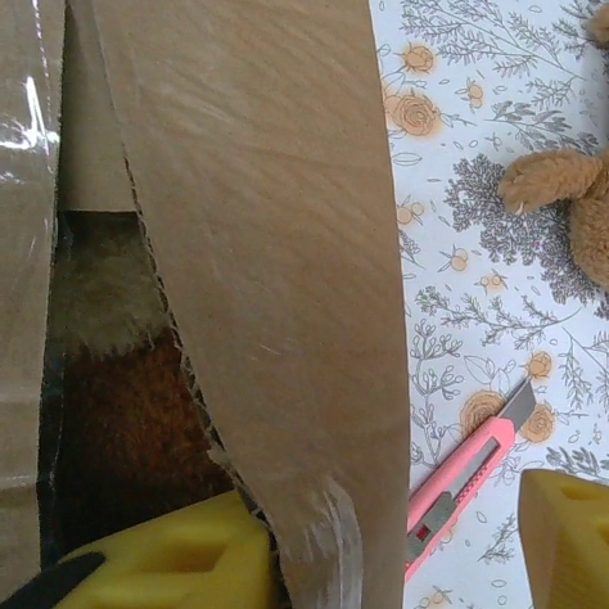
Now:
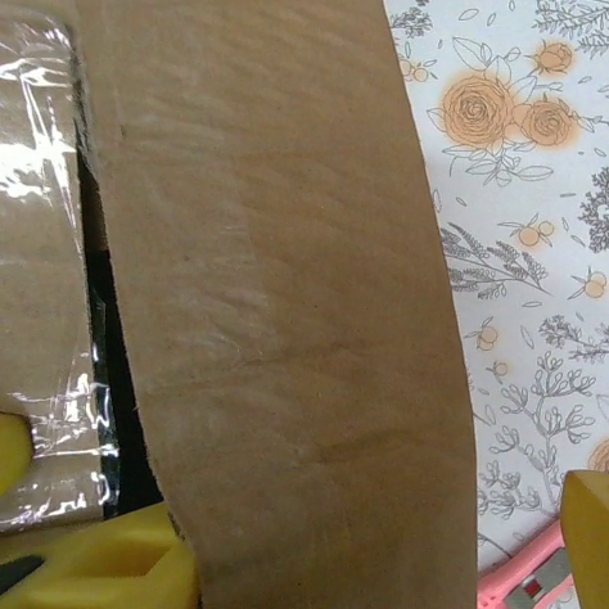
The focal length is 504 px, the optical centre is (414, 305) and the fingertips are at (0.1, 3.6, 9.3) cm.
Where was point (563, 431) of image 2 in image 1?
[438, 389]
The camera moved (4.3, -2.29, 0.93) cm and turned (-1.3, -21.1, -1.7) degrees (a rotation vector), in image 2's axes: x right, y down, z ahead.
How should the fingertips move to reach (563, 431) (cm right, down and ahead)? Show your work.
Same point in image 1: (438, 389)
Lens distortion: small
With the camera's turn undone = (438, 389) rotated by (1.3, 21.1, 1.7) degrees = (633, 388)
Disparity in x = 633 − 563 = 70 px
Pixels from centre = 633 − 414 = 219 px
Depth = (focal length × move right − pixels from centre × move ahead) ÷ disparity = (504 × 4.3 − 219 × 0.93) ÷ 70 = (2167.2 − 203.67) ÷ 70 = 1963.53 ÷ 70 = 28.1 cm
Right of the camera = (x − centre x) × depth ÷ focal length = (563 − 414) × 28.1 ÷ 504 = 8.3 cm
Down from the camera = (y − centre y) × depth ÷ focal length = (431 − 305) × 28.1 ÷ 504 = 7.0 cm
Offset = (right, down, depth) − fingertips = (8.3, 7.0, 28.1) − (0.1, 3.6, 9.3) = (8.2, 3.4, 18.8) cm
Between the fingers? no
